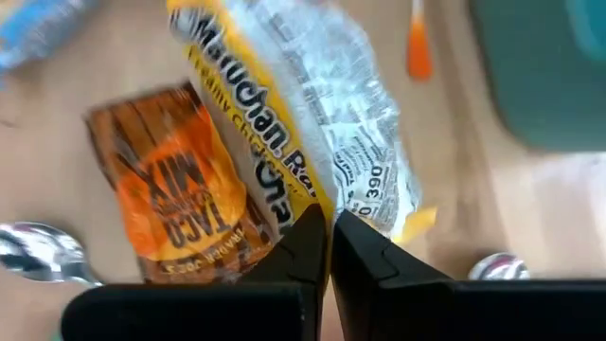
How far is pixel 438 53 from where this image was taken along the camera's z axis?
0.22 metres

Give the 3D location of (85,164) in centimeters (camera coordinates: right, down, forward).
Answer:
(-12.5, -0.2, 17.7)

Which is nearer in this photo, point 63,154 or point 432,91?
point 63,154

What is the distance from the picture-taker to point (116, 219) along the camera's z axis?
0.18 metres

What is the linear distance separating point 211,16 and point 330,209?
78 millimetres

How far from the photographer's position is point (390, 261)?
67 mm

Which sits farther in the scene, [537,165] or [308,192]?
[537,165]

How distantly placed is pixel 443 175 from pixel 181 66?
0.18m

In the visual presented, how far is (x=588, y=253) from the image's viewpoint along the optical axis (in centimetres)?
21.6

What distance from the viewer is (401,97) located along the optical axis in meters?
0.21

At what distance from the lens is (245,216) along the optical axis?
181 mm

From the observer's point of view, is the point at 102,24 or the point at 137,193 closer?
the point at 137,193

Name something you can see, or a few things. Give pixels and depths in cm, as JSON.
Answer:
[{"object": "orange taco-mix packet", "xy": [180, 189], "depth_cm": 16.8}, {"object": "ramen packet", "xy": [333, 206], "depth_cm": 10.1}]

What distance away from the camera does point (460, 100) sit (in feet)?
0.71

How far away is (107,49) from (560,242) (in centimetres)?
32.5

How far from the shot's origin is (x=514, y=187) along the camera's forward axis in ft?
0.70

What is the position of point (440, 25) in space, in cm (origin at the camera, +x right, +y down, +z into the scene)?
(10.0, -10.2, 22.0)

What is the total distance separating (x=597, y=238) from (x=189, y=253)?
0.28 meters
